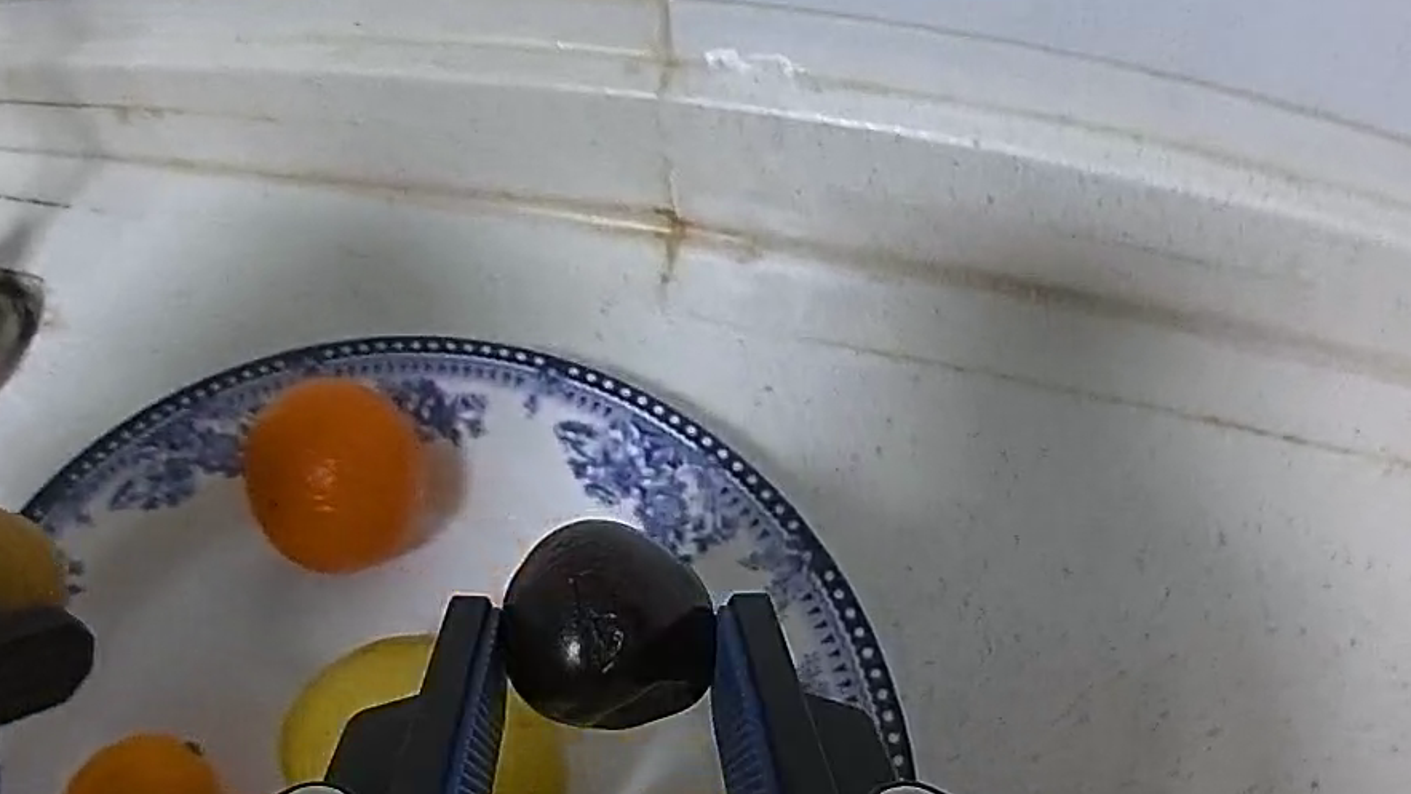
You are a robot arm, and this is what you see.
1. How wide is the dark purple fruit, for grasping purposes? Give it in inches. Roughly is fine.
Approximately 1 inch.
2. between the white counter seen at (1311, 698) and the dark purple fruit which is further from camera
The white counter.
